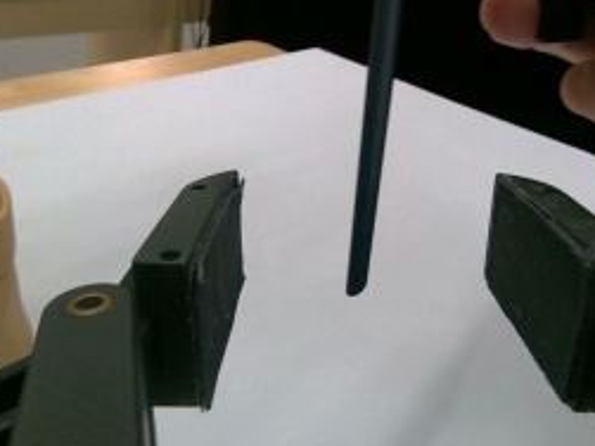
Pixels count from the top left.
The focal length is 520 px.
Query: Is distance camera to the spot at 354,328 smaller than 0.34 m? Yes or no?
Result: Yes.
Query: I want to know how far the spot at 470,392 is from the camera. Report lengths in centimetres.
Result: Approximately 23.2 cm.
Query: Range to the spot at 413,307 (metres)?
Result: Approximately 0.273 m.
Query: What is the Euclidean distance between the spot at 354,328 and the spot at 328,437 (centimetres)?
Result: Approximately 6.2 cm.
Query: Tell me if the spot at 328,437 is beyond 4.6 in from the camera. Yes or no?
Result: Yes.
